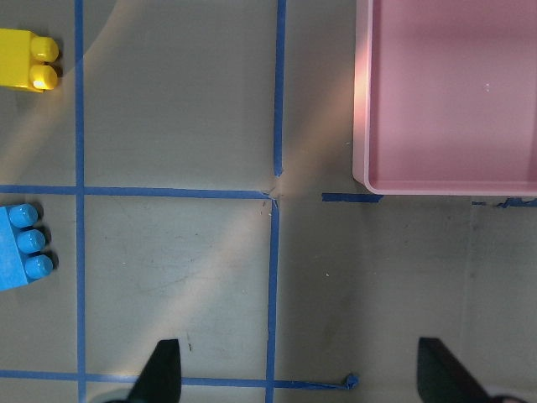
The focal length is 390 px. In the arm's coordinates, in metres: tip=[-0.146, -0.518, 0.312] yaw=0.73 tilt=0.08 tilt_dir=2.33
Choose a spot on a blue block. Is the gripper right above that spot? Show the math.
Blue block: pixel (23, 266)
Spot straight below the gripper: (283, 240)
Error right in the image ≈ -0.305 m
Error up in the image ≈ -0.021 m
Image right, in the arm's axes = (cos(yaw), sin(yaw)) = (cos(0.73), sin(0.73)) = (0.745, 0.667)
Image up, in the arm's axes = (-sin(yaw), cos(yaw)) = (-0.667, 0.745)
Move = error right * image right + error up * image up = -0.305 * (0.745, 0.667) + (-0.021) * (-0.667, 0.745) = (-0.213, -0.219) m
New position = tip + move = (-0.146, -0.518) + (-0.213, -0.219) = (-0.359, -0.737) m
Length of the move = sqrt((-0.213)^2 + (-0.219)^2) = 0.305 m
Lined up (within 0.02 m)? 0.305 >= 0.02, so no
